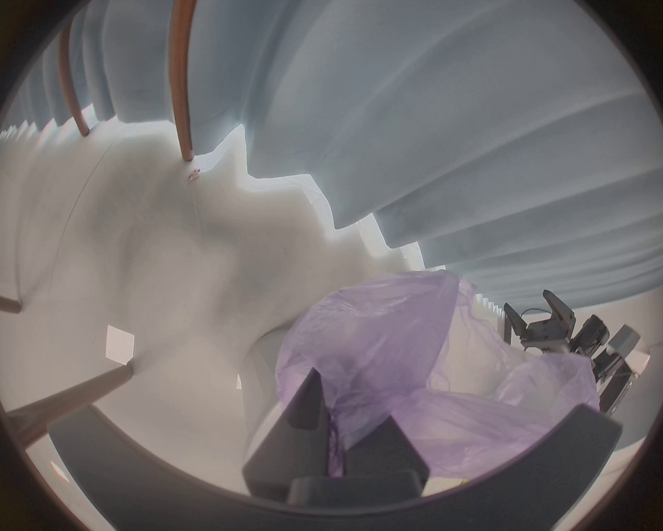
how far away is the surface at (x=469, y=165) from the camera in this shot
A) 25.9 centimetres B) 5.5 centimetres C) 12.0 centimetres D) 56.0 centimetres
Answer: A
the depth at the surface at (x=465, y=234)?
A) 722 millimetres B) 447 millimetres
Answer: B
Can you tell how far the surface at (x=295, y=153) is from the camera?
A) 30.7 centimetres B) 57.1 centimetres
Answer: A
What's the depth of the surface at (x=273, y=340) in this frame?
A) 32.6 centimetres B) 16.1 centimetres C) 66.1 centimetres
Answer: A
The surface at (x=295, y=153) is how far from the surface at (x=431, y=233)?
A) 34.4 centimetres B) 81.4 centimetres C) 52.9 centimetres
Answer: A
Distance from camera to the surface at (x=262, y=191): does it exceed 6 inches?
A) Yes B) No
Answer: A
